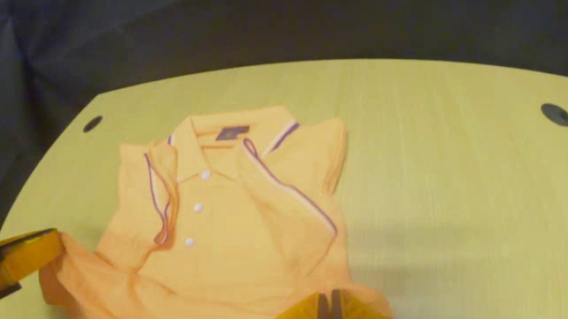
Depth to the shirt at (219, 228), please. (Unit: cm) Answer: Estimated at 24.6 cm.
What distance is the table at (511, 203) from the camera at in cm? Answer: Roughly 19.2 cm.
Find the distance between point (531, 238) and the shirt at (219, 228). (Unit: cm) Answer: It comes to 27.8 cm.
What's the camera depth reading for point (325, 111) in cm? Answer: I'd estimate 36.1 cm.
